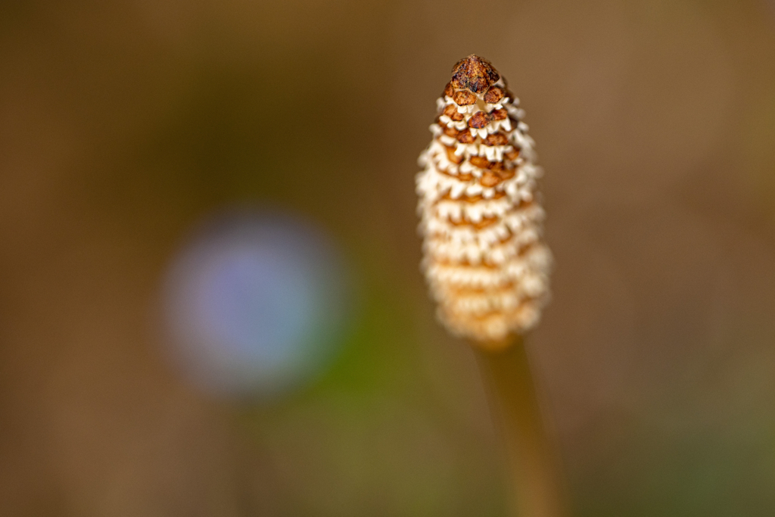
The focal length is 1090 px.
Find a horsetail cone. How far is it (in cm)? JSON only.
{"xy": [482, 211], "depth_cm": 8.9}
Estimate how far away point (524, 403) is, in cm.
9.9
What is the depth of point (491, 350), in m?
0.098
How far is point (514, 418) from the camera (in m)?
0.099
